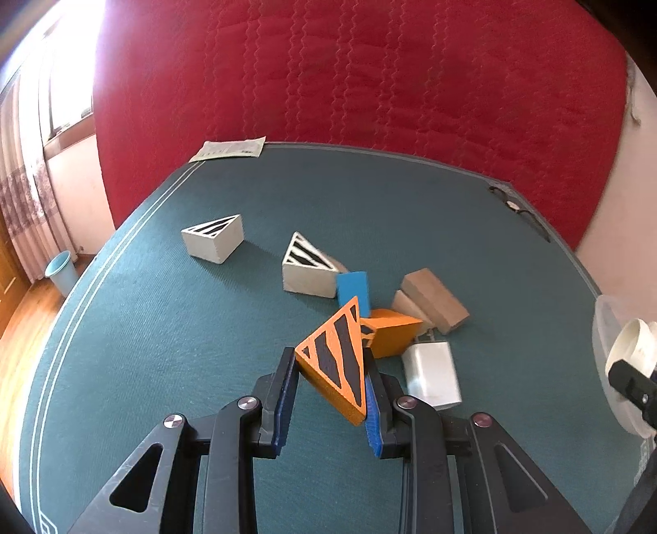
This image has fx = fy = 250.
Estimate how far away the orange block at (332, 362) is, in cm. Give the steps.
Real span: about 2.7 cm
Opposite edges: (299, 365), (362, 360)
Apparent span = sqrt((362 - 299)^2 + (365 - 360)^2) = 63 px
Depth = focal length * real span / apparent span = 250 * 2.7 / 63 = 10.7 cm
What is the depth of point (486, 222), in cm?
33.2
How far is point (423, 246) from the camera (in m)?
0.26
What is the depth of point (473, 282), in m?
0.23
